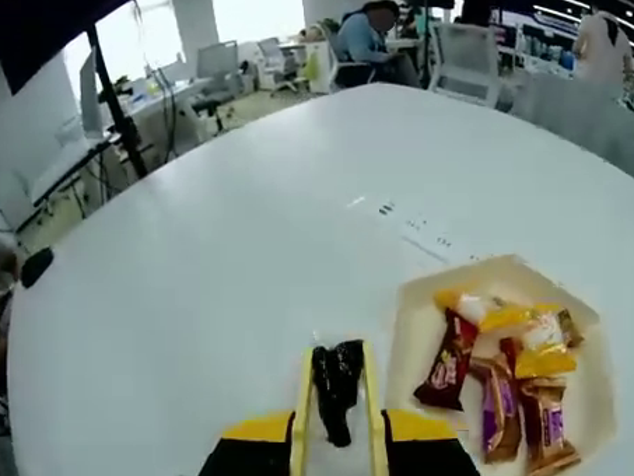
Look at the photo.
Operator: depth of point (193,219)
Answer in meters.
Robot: 0.400
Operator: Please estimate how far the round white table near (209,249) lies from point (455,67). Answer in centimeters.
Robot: 191.2
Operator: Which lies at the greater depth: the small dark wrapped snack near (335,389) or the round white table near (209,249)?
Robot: round white table
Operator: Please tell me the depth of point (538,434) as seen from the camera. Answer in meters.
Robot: 0.123
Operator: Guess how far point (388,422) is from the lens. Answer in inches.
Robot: 3.1
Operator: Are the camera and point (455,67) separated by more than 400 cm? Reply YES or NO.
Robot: NO.
